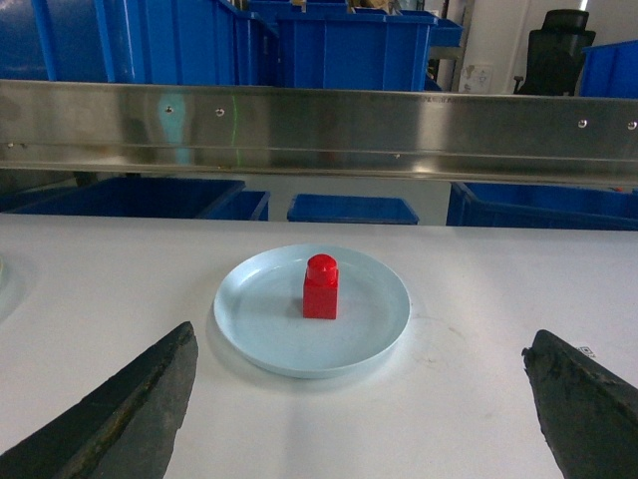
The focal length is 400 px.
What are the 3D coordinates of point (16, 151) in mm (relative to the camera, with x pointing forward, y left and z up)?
(477, 368, 114)

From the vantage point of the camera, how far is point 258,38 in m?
0.878

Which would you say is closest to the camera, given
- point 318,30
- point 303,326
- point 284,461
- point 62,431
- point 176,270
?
point 62,431

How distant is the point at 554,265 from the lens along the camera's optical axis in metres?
0.488

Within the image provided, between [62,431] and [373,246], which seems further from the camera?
[373,246]

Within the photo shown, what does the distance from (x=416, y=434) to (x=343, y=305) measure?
0.145 meters

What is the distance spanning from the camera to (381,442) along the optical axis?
11.05 inches

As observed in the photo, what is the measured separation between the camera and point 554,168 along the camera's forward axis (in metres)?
0.486

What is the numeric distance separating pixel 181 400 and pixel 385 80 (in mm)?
787

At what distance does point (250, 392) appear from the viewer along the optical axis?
313mm

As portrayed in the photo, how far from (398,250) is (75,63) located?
16.70 inches

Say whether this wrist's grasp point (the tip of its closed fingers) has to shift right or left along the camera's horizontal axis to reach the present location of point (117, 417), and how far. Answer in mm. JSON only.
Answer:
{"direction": "left", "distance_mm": 44}

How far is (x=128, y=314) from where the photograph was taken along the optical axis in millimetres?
384

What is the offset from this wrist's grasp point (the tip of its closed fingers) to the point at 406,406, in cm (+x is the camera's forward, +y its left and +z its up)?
(20.5, -5.4, -10.0)

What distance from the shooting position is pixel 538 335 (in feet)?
0.316

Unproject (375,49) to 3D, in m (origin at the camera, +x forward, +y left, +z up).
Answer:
(0.880, -0.112, 0.436)

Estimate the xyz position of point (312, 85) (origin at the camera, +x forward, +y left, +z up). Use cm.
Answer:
(80.6, 2.5, 32.6)

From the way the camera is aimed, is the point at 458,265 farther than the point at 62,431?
Yes

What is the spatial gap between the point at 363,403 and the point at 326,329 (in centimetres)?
8.3

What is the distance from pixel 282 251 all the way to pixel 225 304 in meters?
0.097

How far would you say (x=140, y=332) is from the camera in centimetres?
36.4

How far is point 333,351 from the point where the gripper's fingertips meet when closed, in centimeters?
25.7

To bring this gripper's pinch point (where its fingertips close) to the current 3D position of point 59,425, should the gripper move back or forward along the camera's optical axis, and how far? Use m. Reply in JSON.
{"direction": "back", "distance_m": 0.035}

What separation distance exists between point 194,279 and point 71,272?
13.8cm

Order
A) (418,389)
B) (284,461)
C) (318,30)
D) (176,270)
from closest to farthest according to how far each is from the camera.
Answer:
(284,461) < (418,389) < (176,270) < (318,30)

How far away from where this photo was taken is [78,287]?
1.366 ft

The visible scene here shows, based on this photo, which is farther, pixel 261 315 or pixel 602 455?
pixel 261 315
